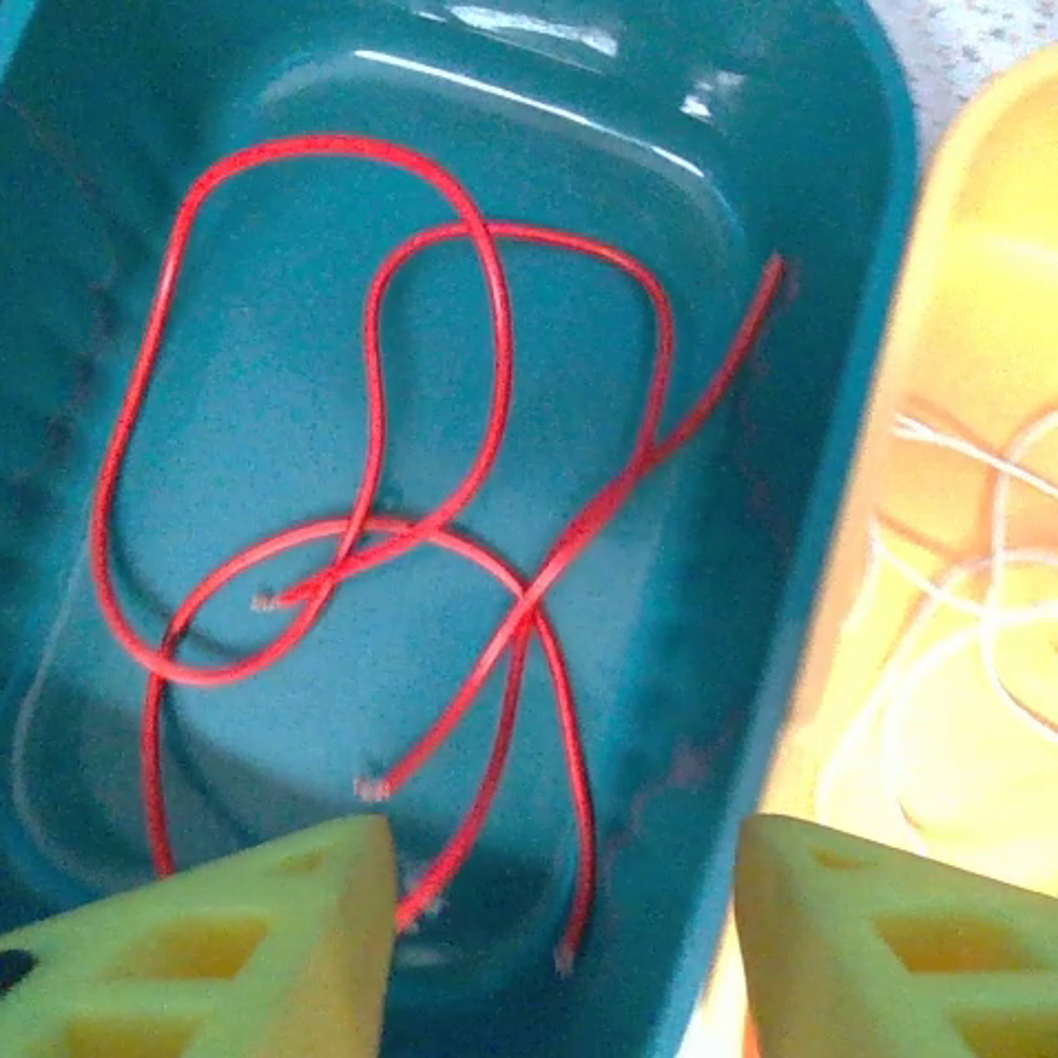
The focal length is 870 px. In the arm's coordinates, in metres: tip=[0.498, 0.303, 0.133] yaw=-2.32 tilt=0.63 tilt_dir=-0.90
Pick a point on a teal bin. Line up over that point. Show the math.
Teal bin: at (842, 437)
Going straight down, the gripper lands at: (511, 763)
Gap right in the picture ≈ 0.055 m
Gap up in the picture ≈ 0.061 m
Picture right, in the arm's axes = (cos(yaw), sin(yaw)) = (cos(-2.32), sin(-2.32)) = (-0.681, -0.732)
Picture up, in the arm's axes = (-sin(yaw), cos(yaw)) = (0.732, -0.681)
Move = gap right × picture right + gap up × picture up = 0.055 × (-0.681, -0.732) + 0.061 × (0.732, -0.681) = (0.007, -0.082) m
Goal = tip + move = (0.498, 0.303) + (0.007, -0.082) = (0.505, 0.221) m
Distance to move = √(0.007² + (-0.082)²) = 0.082 m
Already lined up (within 0.02 m)? 0.082 ≥ 0.02, so no
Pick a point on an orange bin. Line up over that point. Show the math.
Orange bin: at (1039, 264)
Going straight down, the gripper lands at: (511, 763)
Gap right in the picture ≈ 0.135 m
Gap up in the picture ≈ 0.123 m
Picture right, in the arm's axes = (cos(yaw), sin(yaw)) = (cos(-2.32), sin(-2.32)) = (-0.681, -0.732)
Picture up, in the arm's axes = (-sin(yaw), cos(yaw)) = (0.732, -0.681)
Move = gap right × picture right + gap up × picture up = 0.135 × (-0.681, -0.732) + 0.123 × (0.732, -0.681) = (-0.002, -0.183) m
Goal = tip + move = (0.498, 0.303) + (-0.002, -0.183) = (0.496, 0.120) m
Distance to move = √((-0.002)² + (-0.183)²) = 0.183 m
Already lined up (within 0.02 m)? 0.183 ≥ 0.02, so no
